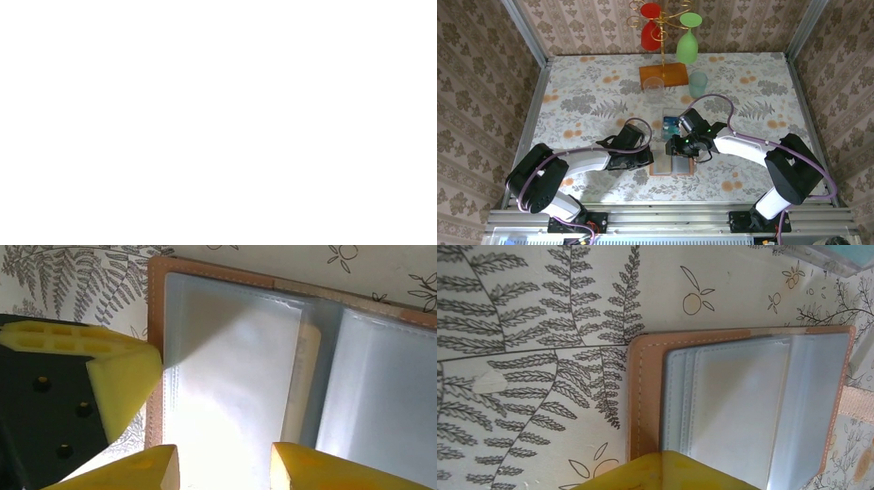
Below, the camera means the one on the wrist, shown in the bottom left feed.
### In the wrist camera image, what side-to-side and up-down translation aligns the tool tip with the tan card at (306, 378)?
Right: 2.8 centimetres; up: 0.1 centimetres.

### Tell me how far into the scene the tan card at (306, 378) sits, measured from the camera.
~12.5 centimetres.

